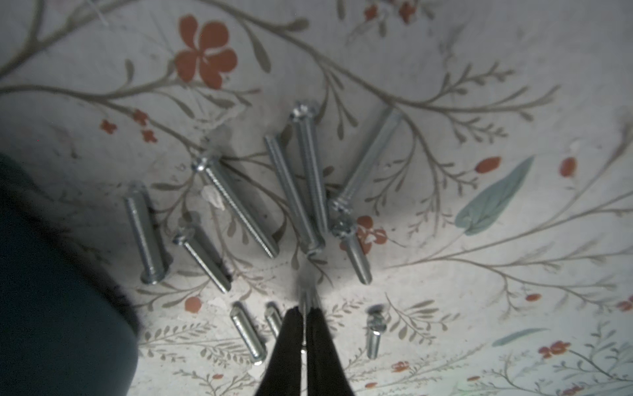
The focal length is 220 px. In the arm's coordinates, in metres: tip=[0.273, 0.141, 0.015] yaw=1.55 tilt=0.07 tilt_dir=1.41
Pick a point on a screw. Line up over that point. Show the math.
Screw: pixel (205, 164)
Spot straight below the gripper: (308, 302)
Gap right in the picture ≈ -0.031 m
Gap up in the picture ≈ 0.065 m
Picture right, in the arm's axes = (cos(yaw), sin(yaw)) = (cos(1.55), sin(1.55)) = (0.021, 1.000)
Picture up, in the arm's axes = (-sin(yaw), cos(yaw)) = (-1.000, 0.021)
Move = gap right * picture right + gap up * picture up = -0.031 * (0.021, 1.000) + 0.065 * (-1.000, 0.021) = (-0.066, -0.030) m
Goal = tip + move = (0.273, 0.141) + (-0.066, -0.030) = (0.207, 0.111) m
Distance to move = sqrt((-0.066)^2 + (-0.030)^2) = 0.072 m
Lined up before moving (within 0.02 m)? 0.072 >= 0.02, so no
